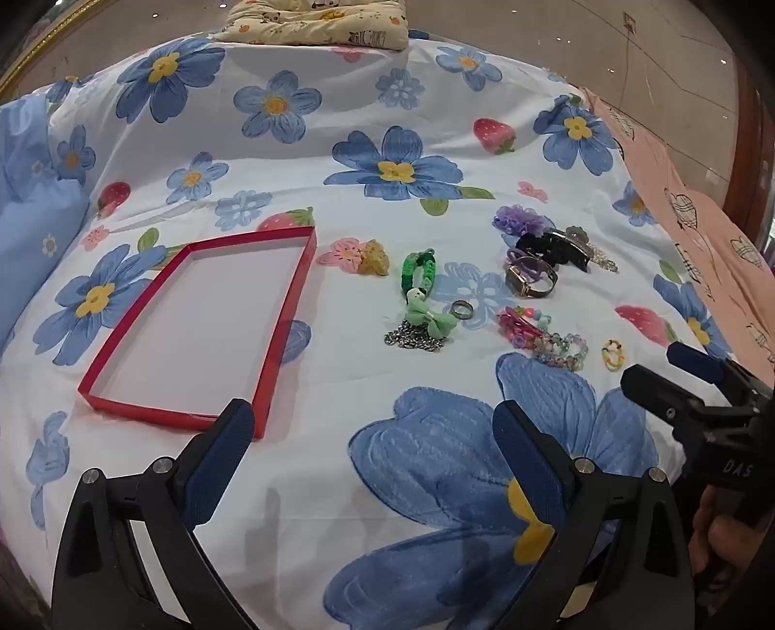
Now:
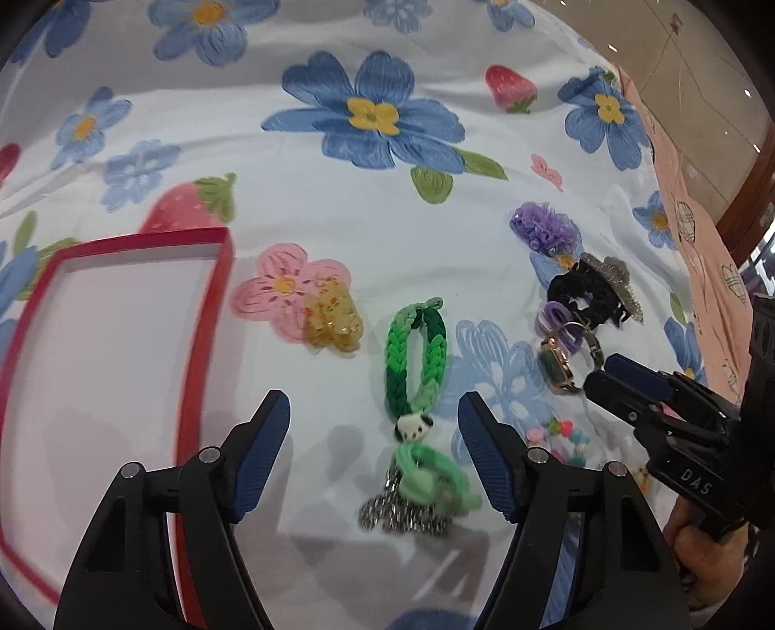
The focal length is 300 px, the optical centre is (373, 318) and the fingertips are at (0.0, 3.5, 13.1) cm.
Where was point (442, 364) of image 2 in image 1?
[432, 272]
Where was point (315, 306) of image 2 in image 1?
[364, 257]
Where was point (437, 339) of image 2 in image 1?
[428, 262]
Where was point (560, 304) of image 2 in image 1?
[518, 249]
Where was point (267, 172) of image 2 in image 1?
[332, 205]
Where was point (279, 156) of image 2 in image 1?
[338, 197]
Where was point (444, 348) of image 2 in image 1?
[433, 266]
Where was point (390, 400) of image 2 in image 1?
[403, 288]
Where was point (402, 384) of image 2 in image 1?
[410, 280]
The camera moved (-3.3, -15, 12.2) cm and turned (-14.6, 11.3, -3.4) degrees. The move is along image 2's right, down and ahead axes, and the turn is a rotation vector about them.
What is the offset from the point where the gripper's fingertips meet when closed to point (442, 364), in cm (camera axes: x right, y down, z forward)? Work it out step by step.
Match in image 1: (432, 272)
Lens distortion: small
Corrected for the turn = (432, 272) rotated by (14.6, -11.3, 3.4) degrees = (379, 193)
Parallax in y = 193 - 364 = -171 px
Pixels from centre = 193 - 318 = -125 px
Depth = (focal length * move down - pixels from centre * move ahead) / parallax = (300 * (-15) - (-125) * 12.2) / (-171) = (-4500 - (-1525)) / (-171) = -2975 / (-171) = 17.4 cm
Right of the camera = (x - centre x) * depth / focal length = (442 - 373) * 17.4 / 300 = 4.0 cm
Down from the camera = (y - centre y) * depth / focal length = (364 - 318) * 17.4 / 300 = 2.7 cm
From the fingertips = (right, down, depth) - fingertips = (4.0, 2.7, 17.4) - (0.0, 3.5, 13.1) = (4.0, -0.8, 4.3) cm
Between the fingers? no
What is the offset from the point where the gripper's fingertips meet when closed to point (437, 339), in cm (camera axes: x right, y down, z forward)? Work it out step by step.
Match in image 1: (428, 262)
Lens distortion: small
Corrected for the turn = (428, 262) rotated by (14.6, -11.3, 3.4) degrees = (376, 181)
Parallax in y = 181 - 339 = -158 px
Pixels from centre = 181 - 318 = -137 px
Depth = (focal length * move down - pixels from centre * move ahead) / parallax = (300 * (-15) - (-137) * 12.2) / (-158) = (-4500 - (-1671.4)) / (-158) = -2828.6 / (-158) = 17.9 cm
Right of the camera = (x - centre x) * depth / focal length = (437 - 373) * 17.9 / 300 = 3.8 cm
Down from the camera = (y - centre y) * depth / focal length = (339 - 318) * 17.9 / 300 = 1.3 cm
From the fingertips = (right, down, depth) - fingertips = (3.8, 1.3, 17.9) - (0.0, 3.5, 13.1) = (3.8, -2.2, 4.8) cm
Between the fingers? no
